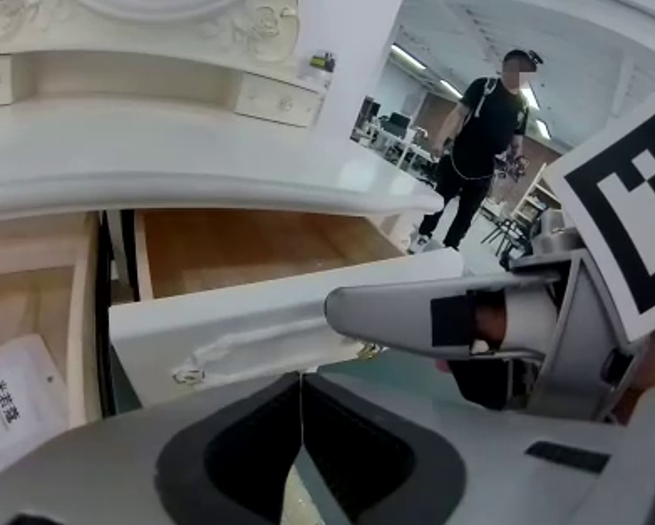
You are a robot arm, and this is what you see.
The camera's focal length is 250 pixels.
Could you estimate how far point (185, 265) is from the camera, in m?
=> 0.273 meters
Estimate how far from the lens point (320, 141) is. (in m)
=> 0.438 meters
Compared with point (143, 294), is point (288, 245) closer to the camera?
=> no
Check the photo: how much farther is point (84, 99) than point (489, 354), in m?
=> 0.157 meters
